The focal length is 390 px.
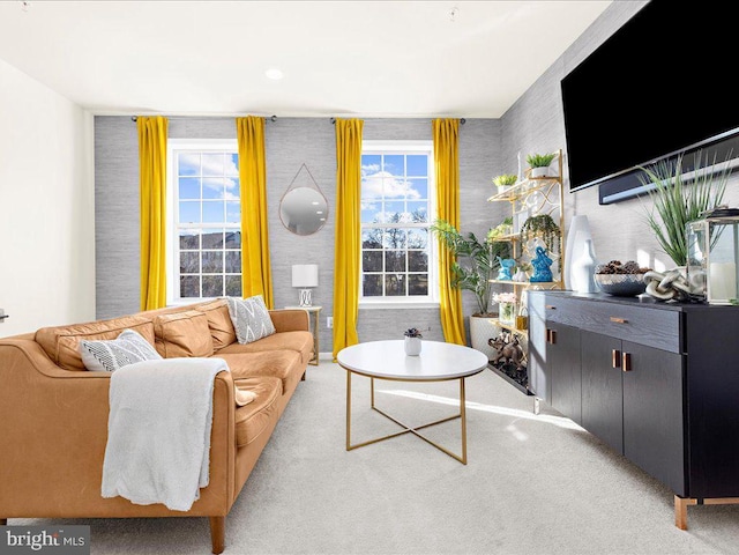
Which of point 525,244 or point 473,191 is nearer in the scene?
point 525,244

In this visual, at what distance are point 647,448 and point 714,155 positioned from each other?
137 cm

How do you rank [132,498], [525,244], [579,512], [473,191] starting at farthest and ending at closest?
[473,191]
[525,244]
[579,512]
[132,498]

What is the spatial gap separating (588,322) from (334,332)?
2.80 m

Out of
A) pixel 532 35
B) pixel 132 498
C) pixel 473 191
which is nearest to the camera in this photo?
pixel 132 498

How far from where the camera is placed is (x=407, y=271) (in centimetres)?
472

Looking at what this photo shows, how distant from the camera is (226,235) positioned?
4621 mm

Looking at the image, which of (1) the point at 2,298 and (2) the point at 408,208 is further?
(2) the point at 408,208

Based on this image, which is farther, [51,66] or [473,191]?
[473,191]

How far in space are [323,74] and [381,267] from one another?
84.5 inches

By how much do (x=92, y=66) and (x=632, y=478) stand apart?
4760mm

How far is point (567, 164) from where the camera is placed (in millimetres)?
3064

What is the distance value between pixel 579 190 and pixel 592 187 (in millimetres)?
198

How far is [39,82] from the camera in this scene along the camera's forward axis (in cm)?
362

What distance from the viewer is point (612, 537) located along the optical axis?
1.41 meters

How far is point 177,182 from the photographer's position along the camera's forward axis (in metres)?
4.61

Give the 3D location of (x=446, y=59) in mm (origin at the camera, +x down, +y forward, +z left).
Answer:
(-1824, 3287, -644)

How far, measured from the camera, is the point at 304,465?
1.94m

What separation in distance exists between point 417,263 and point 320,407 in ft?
7.93

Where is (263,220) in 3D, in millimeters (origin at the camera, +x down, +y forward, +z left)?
(-630, 4324, 1165)

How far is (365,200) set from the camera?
185 inches

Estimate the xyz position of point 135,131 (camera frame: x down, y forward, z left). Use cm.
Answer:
(-162, 436, 260)

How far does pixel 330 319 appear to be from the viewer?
4418 mm
